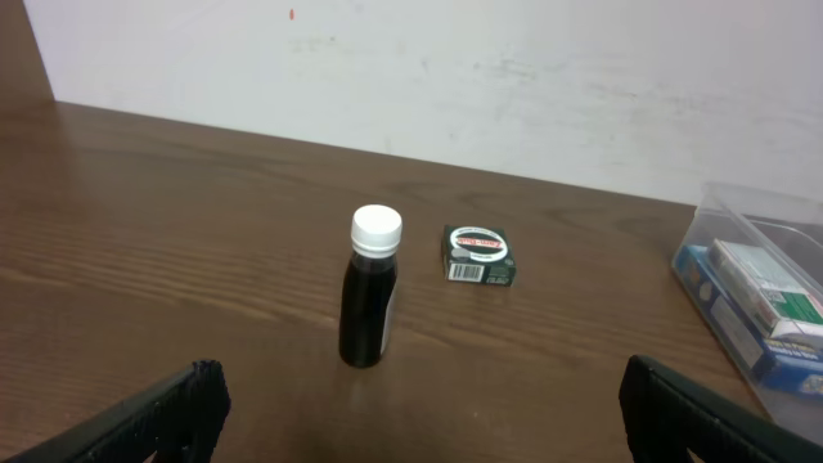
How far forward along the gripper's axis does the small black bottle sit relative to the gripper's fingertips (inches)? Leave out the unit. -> 5.8
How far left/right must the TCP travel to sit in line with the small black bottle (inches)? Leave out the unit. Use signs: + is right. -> -1.1
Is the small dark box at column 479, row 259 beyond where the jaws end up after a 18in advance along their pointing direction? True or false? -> False
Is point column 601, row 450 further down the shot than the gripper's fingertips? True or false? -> True
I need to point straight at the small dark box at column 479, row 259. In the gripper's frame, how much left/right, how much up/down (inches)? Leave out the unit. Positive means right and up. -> [2.3, -4.6]
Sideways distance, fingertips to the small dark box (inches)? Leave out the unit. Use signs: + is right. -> 2.3
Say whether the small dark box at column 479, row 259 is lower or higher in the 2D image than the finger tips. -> Higher
